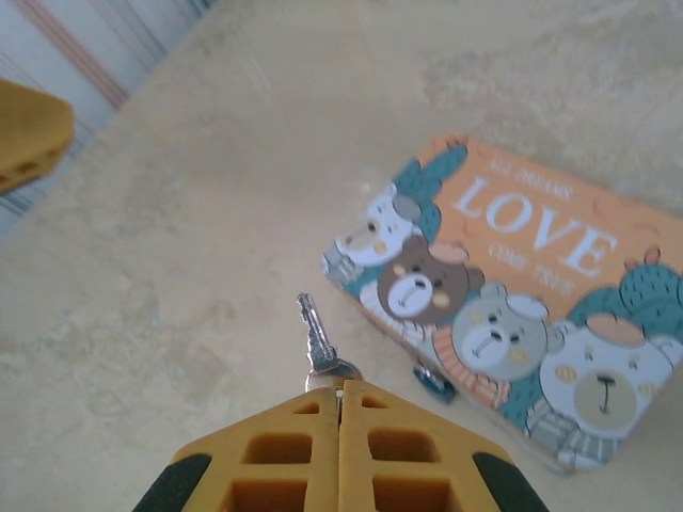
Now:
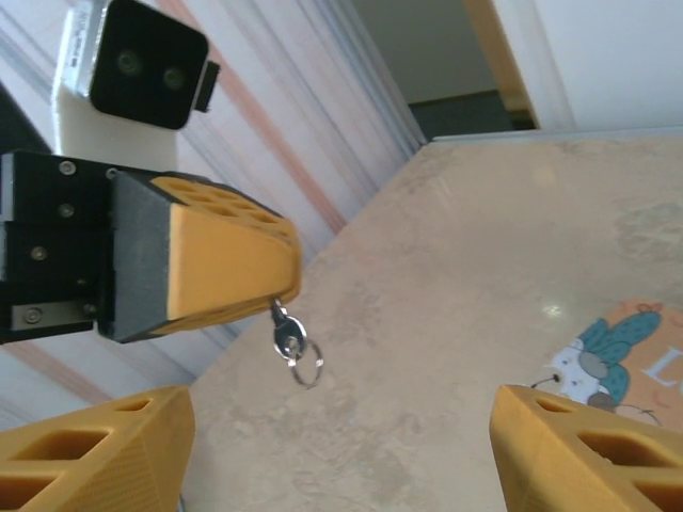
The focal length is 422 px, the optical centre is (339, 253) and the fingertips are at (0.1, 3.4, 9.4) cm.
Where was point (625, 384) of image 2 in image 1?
[438, 222]
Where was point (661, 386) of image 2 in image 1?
[469, 218]
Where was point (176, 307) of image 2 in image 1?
out of view
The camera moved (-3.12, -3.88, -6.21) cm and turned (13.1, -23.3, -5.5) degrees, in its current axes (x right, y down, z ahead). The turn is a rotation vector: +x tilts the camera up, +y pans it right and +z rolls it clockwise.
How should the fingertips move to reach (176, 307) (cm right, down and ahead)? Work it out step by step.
In image 1: out of view, so can't triangulate
Estimated depth ≈ 12.5 cm
Right of the camera = (x - centre x) * depth / focal length = (176 - 339) * 12.5 / 422 = -4.8 cm
Down from the camera = (y - centre y) * depth / focal length = (307 - 253) * 12.5 / 422 = 1.6 cm
Offset = (right, down, depth) - fingertips = (-4.8, 1.6, 12.5) - (0.1, 3.4, 9.4) = (-4.9, -1.8, 3.1) cm
Between the fingers? no
